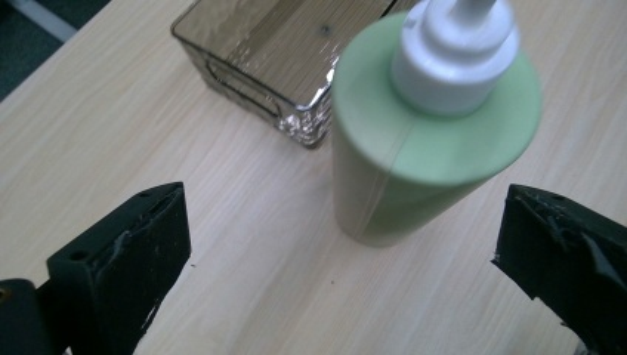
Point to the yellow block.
no yellow block in view

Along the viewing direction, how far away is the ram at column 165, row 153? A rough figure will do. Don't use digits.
not in the image

camera to the surface at column 240, row 138 distance pls
A rough figure will do. Don't use digits.
three hundred twenty-six millimetres

I'd like to know the distance between the surface at column 210, row 250 and the bottle at column 413, row 148. A rough figure will do. Don't use digits.
two hundred thirty-two millimetres

